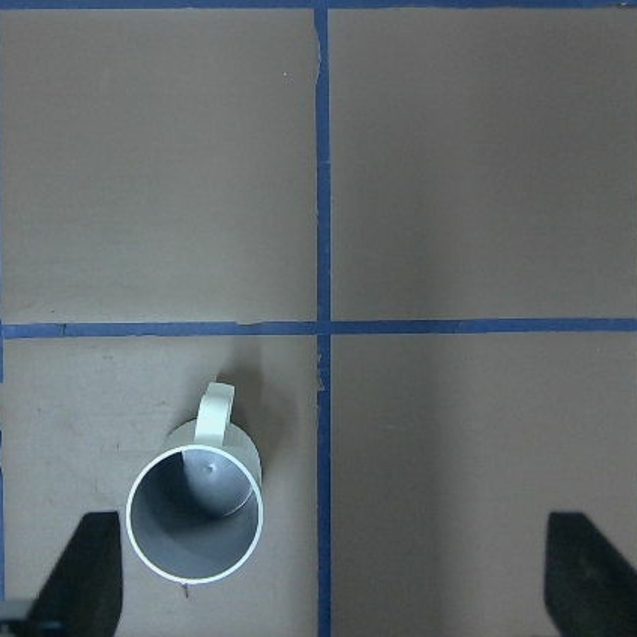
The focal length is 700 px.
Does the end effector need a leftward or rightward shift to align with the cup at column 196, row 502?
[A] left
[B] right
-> A
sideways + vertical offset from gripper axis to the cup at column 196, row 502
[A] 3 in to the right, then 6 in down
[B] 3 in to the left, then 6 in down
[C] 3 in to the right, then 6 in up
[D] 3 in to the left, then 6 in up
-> B
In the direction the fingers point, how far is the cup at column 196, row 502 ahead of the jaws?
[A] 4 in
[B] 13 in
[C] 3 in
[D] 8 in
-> B
